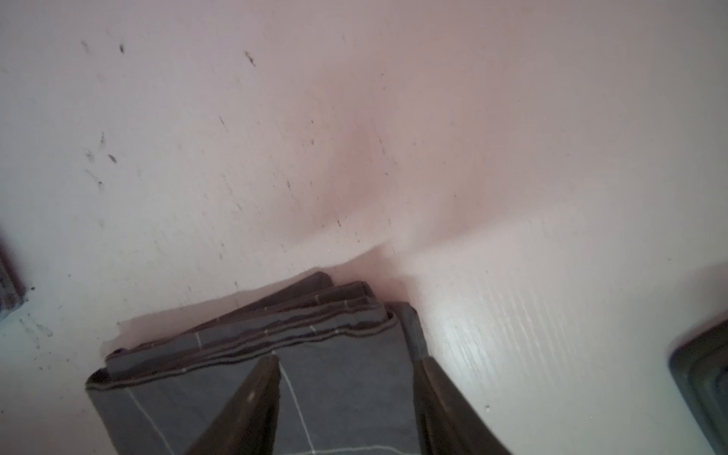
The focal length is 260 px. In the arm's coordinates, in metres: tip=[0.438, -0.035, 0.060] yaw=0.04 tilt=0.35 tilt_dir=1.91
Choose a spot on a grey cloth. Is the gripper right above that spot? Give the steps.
Grey cloth: pixel (342, 345)
Spot straight below the gripper: (363, 323)
Gap right in the picture ~ -0.011 m
Gap up in the picture ~ -0.012 m
Picture right, in the arm's axes = (cos(yaw), sin(yaw)) = (cos(0.04), sin(0.04)) = (0.999, 0.040)
Picture up, in the arm's axes = (-sin(yaw), cos(yaw)) = (-0.040, 0.999)
Move = gap right * picture right + gap up * picture up = -0.011 * (0.999, 0.040) + (-0.012) * (-0.040, 0.999) = (-0.011, -0.012) m
Target = tip + move = (0.438, -0.035) + (-0.011, -0.012) = (0.427, -0.047) m
Length of the move = sqrt((-0.011)**2 + (-0.012)**2) = 0.016 m
Lined up (within 0.02 m)? 0.016 < 0.02, so yes
